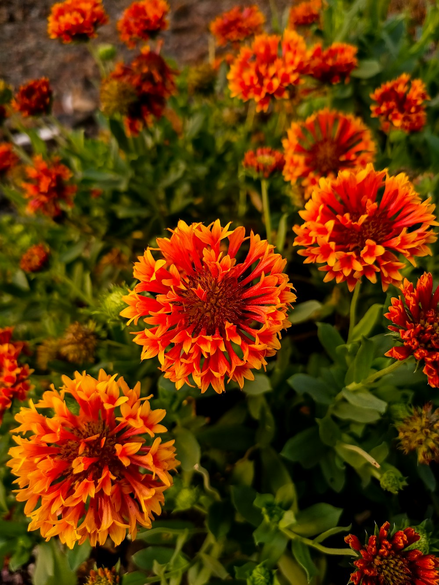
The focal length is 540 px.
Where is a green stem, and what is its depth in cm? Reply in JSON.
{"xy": [266, 209], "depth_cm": 33.3}
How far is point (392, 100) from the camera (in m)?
0.376
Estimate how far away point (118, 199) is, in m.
0.457
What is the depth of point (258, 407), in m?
0.341
